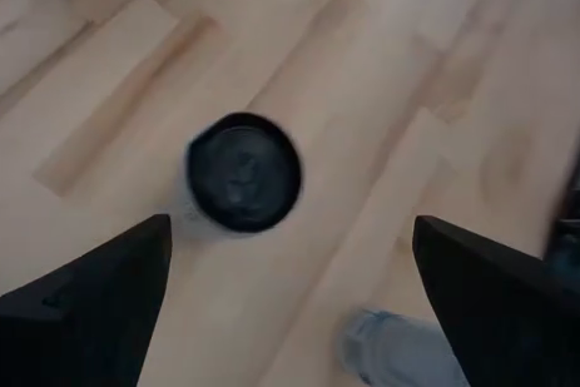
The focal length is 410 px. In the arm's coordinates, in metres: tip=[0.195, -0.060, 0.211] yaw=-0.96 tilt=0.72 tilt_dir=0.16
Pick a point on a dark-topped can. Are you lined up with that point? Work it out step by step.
Dark-topped can: at (242, 171)
Spot straight below the gripper: (172, 266)
Error right in the picture ≈ 0.004 m
Error up in the picture ≈ 0.036 m
Picture right, in the arm's axes = (cos(yaw), sin(yaw)) = (cos(-0.96), sin(-0.96)) = (0.574, -0.819)
Picture up, in the arm's axes = (-sin(yaw), cos(yaw)) = (0.819, 0.574)
Move = error right · picture right + error up · picture up = 0.004 · (0.574, -0.819) + 0.036 · (0.819, 0.574) = (0.032, 0.017) m
Target = tip + move = (0.195, -0.060) + (0.032, 0.017) = (0.227, -0.043) m
Length of the move = √(0.032² + 0.017²) = 0.036 m
Lined up (within 0.02 m)? 0.036 ≥ 0.02, so no
